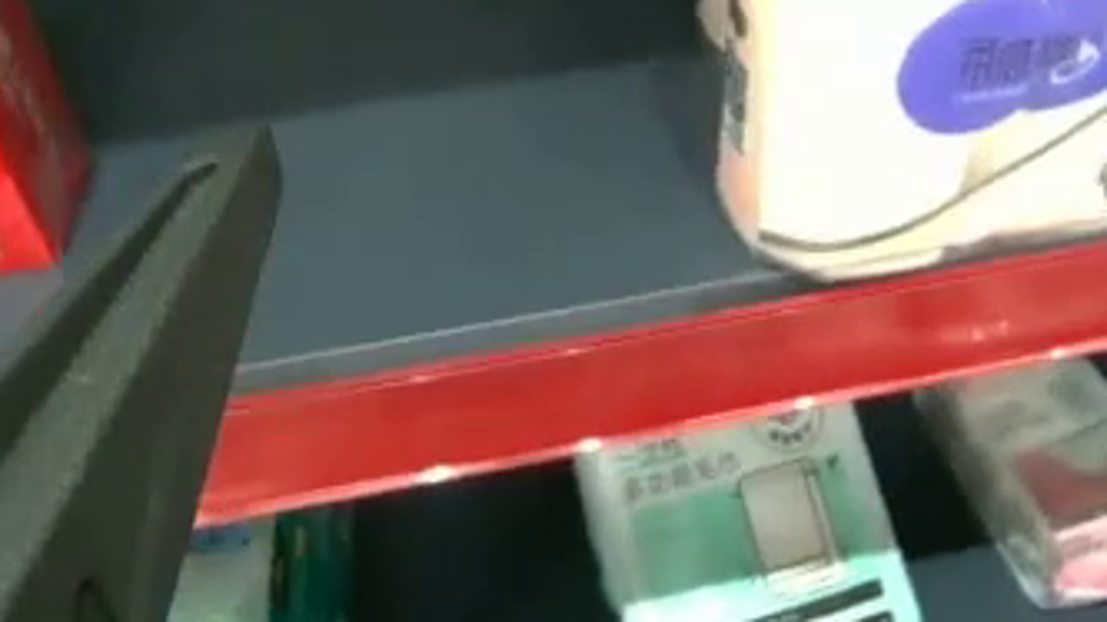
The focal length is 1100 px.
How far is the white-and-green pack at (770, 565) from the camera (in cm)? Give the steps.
Real size ≈ 16.7 cm
Edges: (621, 611), (888, 530)
Size in pixels = √((888 − 621)² + (611 − 530)²) = 279 px
Distance from the camera = focal length × real size ÷ size in pixels = 1100 × 16.7 ÷ 279 = 65.8 cm
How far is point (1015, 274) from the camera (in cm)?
37.0
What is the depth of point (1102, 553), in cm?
68.5
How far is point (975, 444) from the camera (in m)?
0.735
